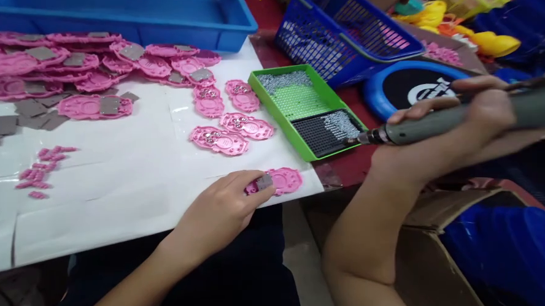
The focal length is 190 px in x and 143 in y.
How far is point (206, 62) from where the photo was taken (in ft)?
1.15

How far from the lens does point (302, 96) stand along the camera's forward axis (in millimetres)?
407

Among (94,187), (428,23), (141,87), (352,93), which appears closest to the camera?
(94,187)

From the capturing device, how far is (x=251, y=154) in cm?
32.2

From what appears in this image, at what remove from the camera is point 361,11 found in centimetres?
42.9

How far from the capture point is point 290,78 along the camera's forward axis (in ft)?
1.33

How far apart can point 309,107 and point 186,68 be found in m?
0.26

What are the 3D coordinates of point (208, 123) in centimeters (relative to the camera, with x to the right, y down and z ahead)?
(-10.8, -6.6, 30.8)

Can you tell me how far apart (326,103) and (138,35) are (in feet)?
1.28

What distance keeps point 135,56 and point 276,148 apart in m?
0.31

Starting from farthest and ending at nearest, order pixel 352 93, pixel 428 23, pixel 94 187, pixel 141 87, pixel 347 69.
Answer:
pixel 428 23 → pixel 352 93 → pixel 347 69 → pixel 141 87 → pixel 94 187

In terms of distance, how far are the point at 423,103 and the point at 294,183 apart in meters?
0.21

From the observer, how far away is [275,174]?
0.33m

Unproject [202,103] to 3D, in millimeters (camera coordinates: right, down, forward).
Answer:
(-121, -113, 315)

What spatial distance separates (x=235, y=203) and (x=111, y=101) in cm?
26.9

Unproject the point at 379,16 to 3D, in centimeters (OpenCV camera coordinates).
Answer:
(21.6, -37.0, 41.4)

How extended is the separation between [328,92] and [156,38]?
0.36m

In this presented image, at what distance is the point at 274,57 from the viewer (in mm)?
441

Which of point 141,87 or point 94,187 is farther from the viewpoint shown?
point 141,87

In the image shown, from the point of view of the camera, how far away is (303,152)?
341 millimetres

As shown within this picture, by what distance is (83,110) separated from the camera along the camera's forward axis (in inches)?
9.22

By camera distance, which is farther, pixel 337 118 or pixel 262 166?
pixel 337 118
